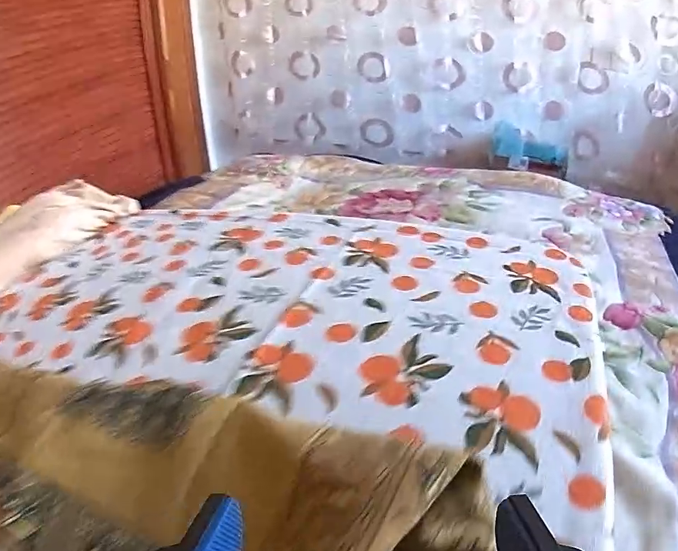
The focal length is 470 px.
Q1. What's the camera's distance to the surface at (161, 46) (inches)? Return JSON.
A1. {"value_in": 50.9}

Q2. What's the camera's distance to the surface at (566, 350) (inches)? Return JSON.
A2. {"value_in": 11.2}

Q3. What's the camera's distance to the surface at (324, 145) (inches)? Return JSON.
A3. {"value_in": 86.7}

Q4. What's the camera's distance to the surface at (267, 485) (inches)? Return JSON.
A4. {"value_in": 7.0}

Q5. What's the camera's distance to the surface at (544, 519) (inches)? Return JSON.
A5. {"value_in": 7.1}

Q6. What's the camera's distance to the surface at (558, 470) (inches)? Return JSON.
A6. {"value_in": 8.0}

